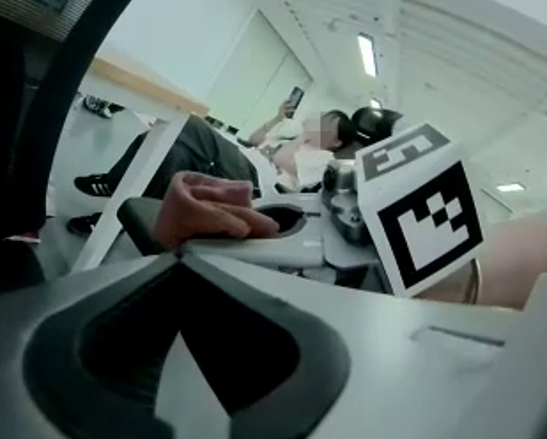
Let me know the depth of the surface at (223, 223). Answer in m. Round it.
The z-distance from the camera to the surface at (223, 223) is 0.18 meters.
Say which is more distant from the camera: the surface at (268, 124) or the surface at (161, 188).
Of the surface at (268, 124) and the surface at (161, 188), the one sitting further away is the surface at (268, 124).
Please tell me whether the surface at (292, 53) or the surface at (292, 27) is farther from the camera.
Ranking the surface at (292, 53) and the surface at (292, 27) by depth, the farther comes out as the surface at (292, 53).
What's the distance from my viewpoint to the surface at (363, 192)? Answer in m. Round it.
The distance between the lens and the surface at (363, 192) is 0.15 meters.
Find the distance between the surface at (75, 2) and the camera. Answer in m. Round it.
The image puts the surface at (75, 2) at a depth of 0.18 meters.
